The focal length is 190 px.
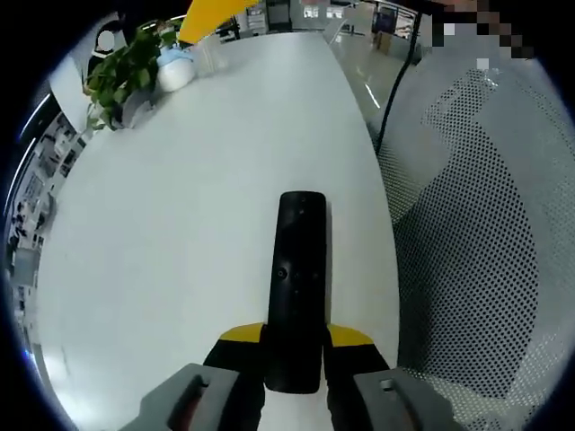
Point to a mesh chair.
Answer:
(476, 251)

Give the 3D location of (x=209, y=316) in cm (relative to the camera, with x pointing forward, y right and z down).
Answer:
(13.0, -7.0, 7.0)

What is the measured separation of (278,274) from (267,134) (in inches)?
6.71

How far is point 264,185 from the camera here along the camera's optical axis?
0.577ft

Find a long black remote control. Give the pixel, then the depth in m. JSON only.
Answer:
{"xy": [298, 269], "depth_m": 0.121}

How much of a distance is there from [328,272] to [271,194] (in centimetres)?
8.6

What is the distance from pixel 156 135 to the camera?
243 mm

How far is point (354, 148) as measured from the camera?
0.189 metres

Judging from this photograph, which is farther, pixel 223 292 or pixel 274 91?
pixel 274 91

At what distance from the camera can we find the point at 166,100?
1.037ft

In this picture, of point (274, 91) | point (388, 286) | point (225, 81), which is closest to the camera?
point (388, 286)

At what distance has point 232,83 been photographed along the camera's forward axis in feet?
0.969

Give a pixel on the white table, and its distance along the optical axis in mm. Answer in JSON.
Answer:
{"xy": [198, 224], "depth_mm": 163}

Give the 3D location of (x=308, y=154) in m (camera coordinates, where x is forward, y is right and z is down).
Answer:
(0.189, 0.012, -0.079)

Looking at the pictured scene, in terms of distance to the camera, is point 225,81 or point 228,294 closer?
point 228,294

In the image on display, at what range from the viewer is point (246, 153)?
196 millimetres

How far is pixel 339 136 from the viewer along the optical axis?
0.199 meters

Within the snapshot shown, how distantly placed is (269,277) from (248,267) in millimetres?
19

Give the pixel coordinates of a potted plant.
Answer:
[126,72]

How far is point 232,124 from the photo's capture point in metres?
0.223

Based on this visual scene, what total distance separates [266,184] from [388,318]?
0.518 feet
